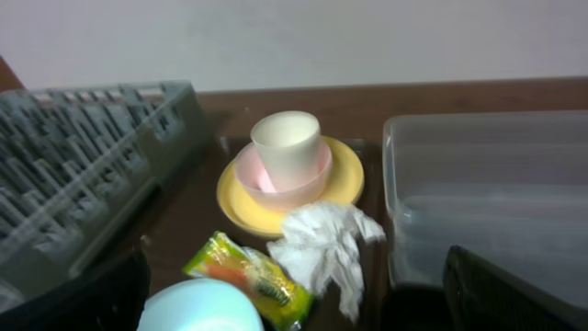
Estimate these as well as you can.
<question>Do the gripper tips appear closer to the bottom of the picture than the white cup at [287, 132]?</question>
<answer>Yes.</answer>
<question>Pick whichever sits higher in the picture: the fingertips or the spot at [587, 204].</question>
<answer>The spot at [587, 204].</answer>
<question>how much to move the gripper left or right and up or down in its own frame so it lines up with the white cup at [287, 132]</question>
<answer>0.7 cm to the left; 4.3 cm down.</answer>
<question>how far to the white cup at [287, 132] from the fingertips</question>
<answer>27.3 cm.</answer>
